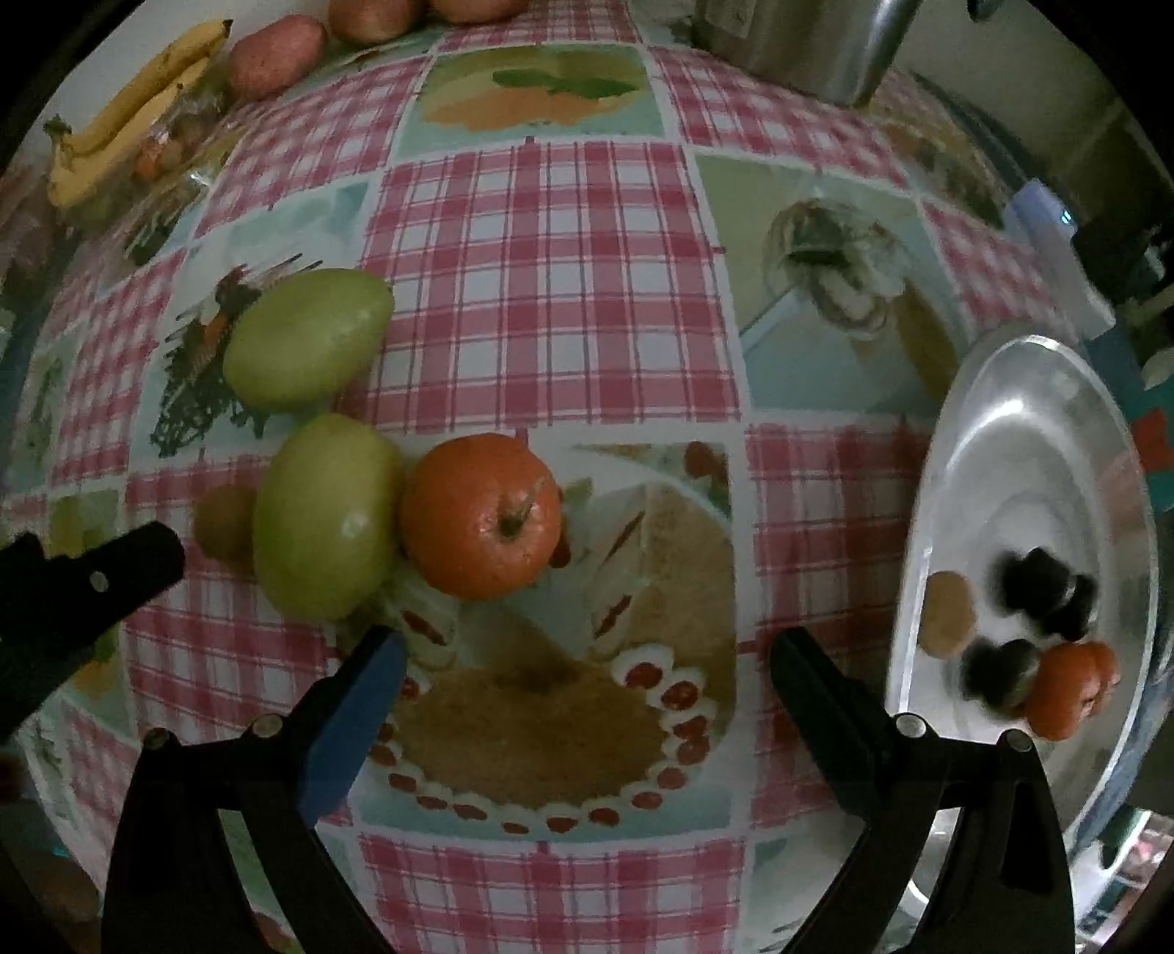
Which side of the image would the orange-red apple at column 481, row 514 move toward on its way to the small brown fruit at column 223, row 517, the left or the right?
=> Left
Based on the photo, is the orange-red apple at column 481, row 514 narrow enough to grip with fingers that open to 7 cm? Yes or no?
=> Yes
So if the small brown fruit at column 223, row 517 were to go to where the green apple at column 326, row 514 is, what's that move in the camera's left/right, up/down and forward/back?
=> Right 4.7 cm, up 0.2 cm and back 1.2 cm
